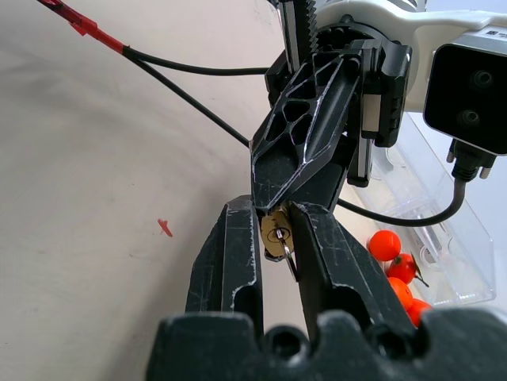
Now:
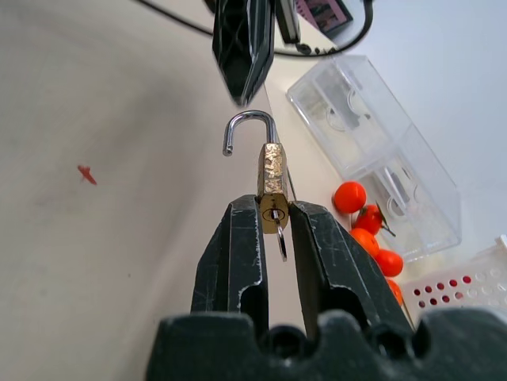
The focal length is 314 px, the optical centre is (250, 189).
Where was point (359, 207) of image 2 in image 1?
[393, 256]
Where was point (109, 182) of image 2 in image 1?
[182, 233]
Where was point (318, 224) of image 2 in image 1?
on the gripper
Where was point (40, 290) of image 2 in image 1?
[132, 335]
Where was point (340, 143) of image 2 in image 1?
[375, 190]
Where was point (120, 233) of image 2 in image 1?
hidden
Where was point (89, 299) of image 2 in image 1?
hidden
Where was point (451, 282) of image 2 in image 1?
hidden
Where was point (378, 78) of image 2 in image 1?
[413, 127]
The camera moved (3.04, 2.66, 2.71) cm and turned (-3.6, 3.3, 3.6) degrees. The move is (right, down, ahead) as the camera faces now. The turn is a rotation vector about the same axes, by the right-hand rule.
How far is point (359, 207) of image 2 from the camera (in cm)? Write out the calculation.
Same point in image 1: (393, 256)
Lens distortion: small
Without the rotation = (393, 256) rotated by (3.6, -3.3, -3.6) degrees = (374, 226)
Disparity in y = 226 − 207 = 19 px
Pixels from centre = 226 − 189 = 37 px
Depth = (focal length × move down − pixels from centre × move ahead) / disparity = (314 × 2.66 − 37 × 2.71) / 19 = (835.24 − 100.27) / 19 = 734.97 / 19 = 38.7 cm
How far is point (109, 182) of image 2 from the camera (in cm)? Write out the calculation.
Same point in image 1: (182, 233)
Lens distortion: small
Without the rotation = (182, 233) rotated by (3.6, -3.3, -3.6) degrees = (166, 218)
Disparity in x = 166 − 109 = 57 px
Pixels from centre = 166 − 250 = -84 px
Depth = (focal length × move right − pixels from centre × move ahead) / disparity = (314 × 3.04 − (-84) × 2.71) / 57 = (954.56 − (-227.64)) / 57 = 1182.2 / 57 = 20.7 cm
